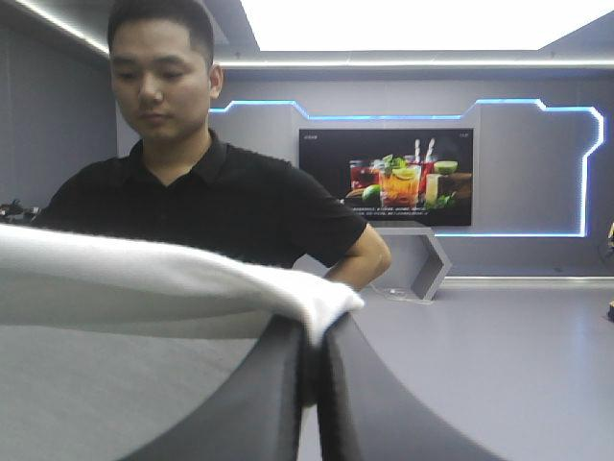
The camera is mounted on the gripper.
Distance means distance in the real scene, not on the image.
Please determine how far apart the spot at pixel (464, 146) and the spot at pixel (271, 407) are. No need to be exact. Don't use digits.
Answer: Three hundred fifty-eight centimetres
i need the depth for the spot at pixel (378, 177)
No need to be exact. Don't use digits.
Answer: Three hundred forty-two centimetres
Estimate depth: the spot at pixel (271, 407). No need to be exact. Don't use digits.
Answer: Seven centimetres
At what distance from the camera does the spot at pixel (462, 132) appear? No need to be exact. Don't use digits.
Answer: Three hundred forty-two centimetres
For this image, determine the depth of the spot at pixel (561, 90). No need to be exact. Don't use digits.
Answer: Three hundred fifteen centimetres
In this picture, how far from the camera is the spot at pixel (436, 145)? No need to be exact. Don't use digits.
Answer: Three hundred forty-two centimetres
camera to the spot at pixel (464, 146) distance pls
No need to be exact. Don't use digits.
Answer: Three hundred forty-three centimetres
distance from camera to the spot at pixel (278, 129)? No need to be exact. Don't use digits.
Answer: Three hundred thirty-four centimetres
